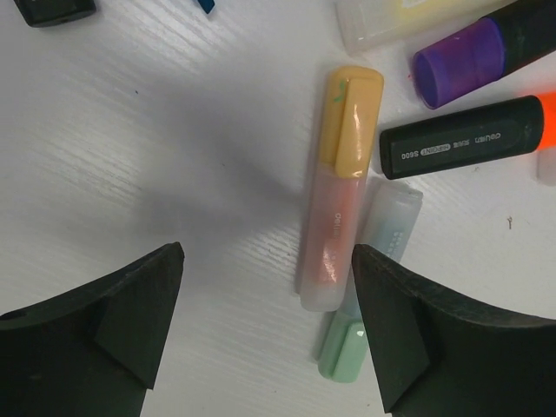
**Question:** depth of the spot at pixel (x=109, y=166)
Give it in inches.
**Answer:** Around 5.7 inches.

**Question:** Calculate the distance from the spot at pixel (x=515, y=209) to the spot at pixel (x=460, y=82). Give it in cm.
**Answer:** I'd say 8.9 centimetres.

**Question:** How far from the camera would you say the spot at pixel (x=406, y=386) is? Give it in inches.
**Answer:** Depth: 3.6 inches.

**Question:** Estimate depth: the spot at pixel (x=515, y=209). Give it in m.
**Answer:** Approximately 0.187 metres.

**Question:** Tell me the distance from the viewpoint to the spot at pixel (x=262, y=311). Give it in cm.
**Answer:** Approximately 18.3 centimetres.

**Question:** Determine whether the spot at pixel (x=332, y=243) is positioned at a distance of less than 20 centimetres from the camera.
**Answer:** yes

